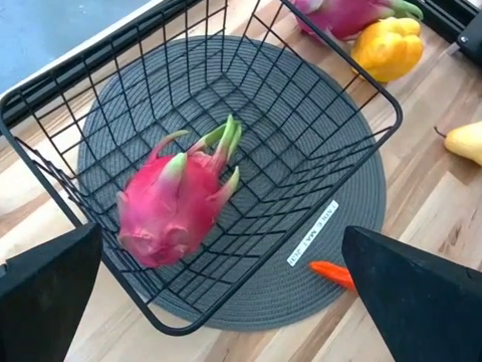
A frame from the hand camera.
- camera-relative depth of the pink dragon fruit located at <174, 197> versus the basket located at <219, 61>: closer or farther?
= closer
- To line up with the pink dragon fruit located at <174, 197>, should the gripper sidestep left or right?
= left
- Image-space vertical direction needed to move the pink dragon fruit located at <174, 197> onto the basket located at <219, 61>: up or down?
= up
